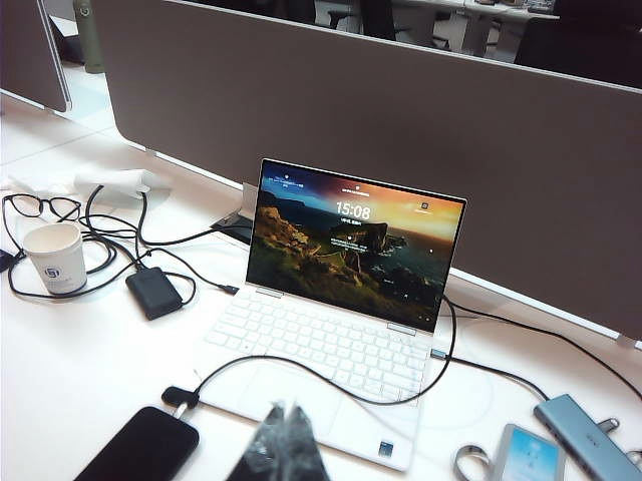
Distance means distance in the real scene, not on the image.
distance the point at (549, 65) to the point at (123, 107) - 137.9 cm
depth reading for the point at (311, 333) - 63.4 cm
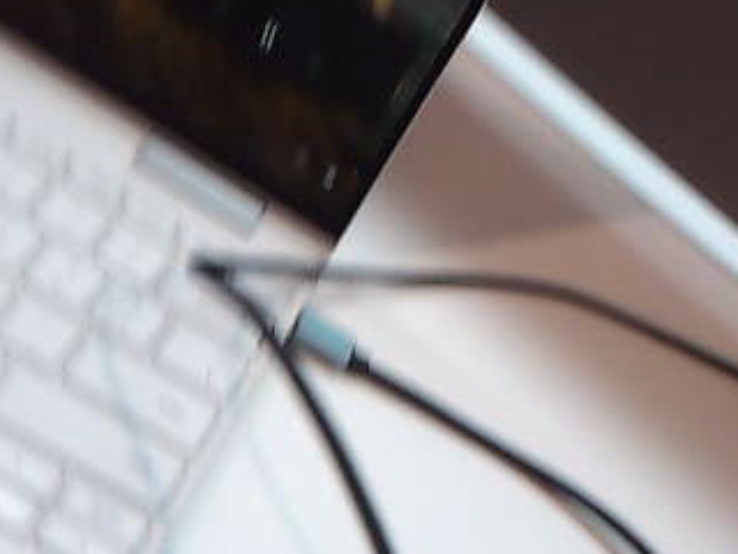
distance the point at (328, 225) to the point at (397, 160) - 6.6 cm
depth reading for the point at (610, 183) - 43.4 cm
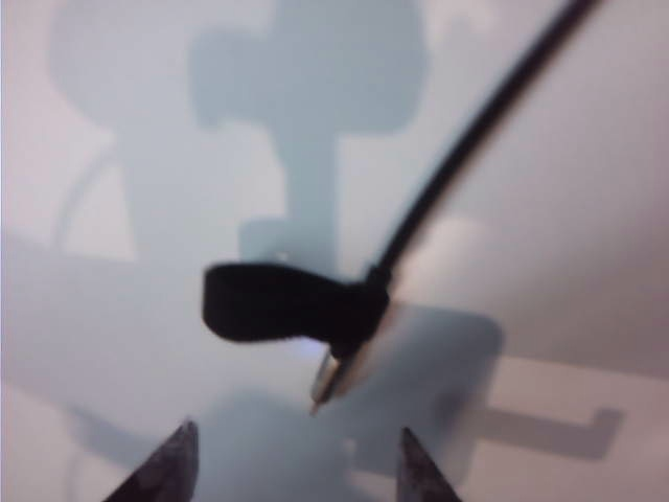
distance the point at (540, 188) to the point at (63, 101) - 11.6 cm
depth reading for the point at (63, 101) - 12.0 cm
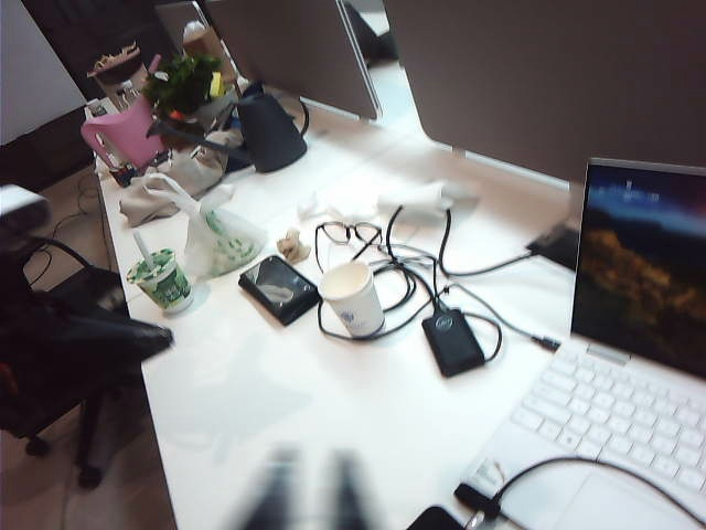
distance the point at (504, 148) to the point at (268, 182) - 61.7 cm
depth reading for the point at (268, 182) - 124.6 cm
